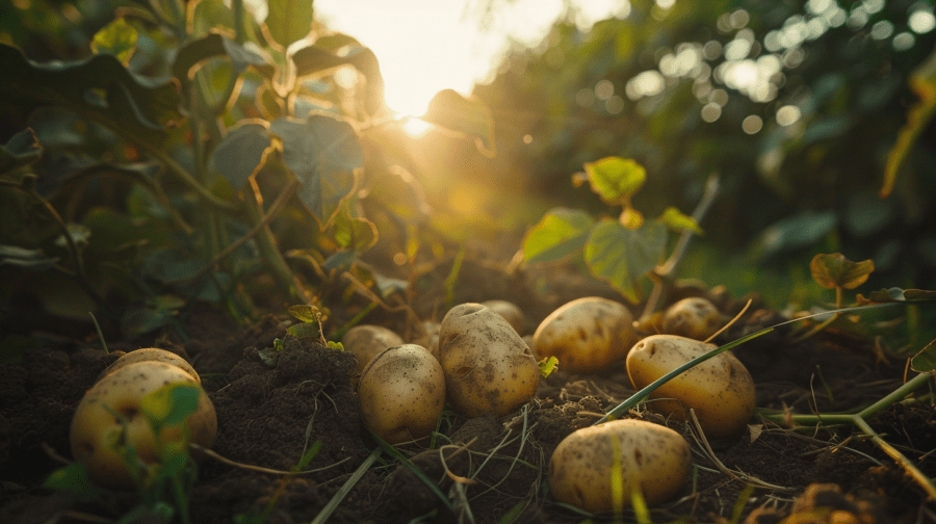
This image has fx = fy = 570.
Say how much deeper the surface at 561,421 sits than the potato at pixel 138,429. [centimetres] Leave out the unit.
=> 7.4
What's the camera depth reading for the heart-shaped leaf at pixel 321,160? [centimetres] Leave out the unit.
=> 44.2
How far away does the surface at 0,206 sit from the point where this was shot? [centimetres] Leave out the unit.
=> 49.3
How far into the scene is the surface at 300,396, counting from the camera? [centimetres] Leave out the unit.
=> 39.6
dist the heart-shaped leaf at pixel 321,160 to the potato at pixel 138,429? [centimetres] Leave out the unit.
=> 22.4
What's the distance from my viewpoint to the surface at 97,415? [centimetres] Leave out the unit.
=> 31.4
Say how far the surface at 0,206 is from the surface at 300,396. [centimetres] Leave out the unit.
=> 33.5
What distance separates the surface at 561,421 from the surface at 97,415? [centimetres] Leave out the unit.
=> 27.8
